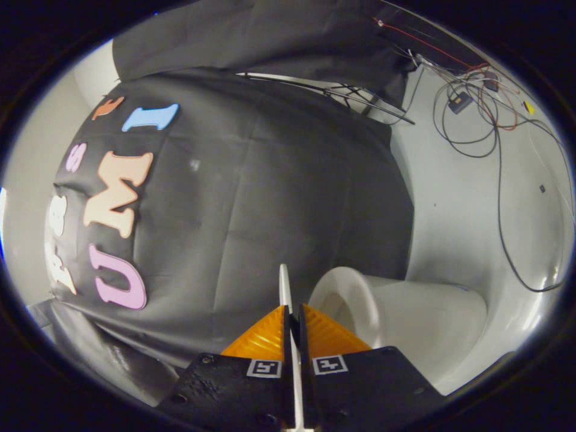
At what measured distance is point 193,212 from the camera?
527 mm

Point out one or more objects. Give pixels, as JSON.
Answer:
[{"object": "thin white lid", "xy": [284, 288]}, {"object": "tangled cables", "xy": [475, 114]}, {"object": "toilet bowl", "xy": [349, 300]}]

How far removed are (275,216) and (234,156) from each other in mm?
245

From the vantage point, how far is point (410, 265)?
0.592 m

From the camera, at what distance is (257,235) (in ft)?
1.742

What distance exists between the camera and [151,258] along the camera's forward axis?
19.99 inches

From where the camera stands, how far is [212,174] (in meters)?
0.539

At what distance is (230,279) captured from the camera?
51.3 cm

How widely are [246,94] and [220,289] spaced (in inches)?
31.91

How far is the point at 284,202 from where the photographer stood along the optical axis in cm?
55.8

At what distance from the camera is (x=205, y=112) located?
54.9 centimetres

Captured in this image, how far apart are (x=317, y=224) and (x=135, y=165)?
693 millimetres

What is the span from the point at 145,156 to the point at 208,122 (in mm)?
272

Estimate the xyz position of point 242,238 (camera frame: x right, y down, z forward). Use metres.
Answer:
(-0.128, 0.071, 0.527)

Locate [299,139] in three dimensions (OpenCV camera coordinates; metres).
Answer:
(0.038, -0.300, 0.612)
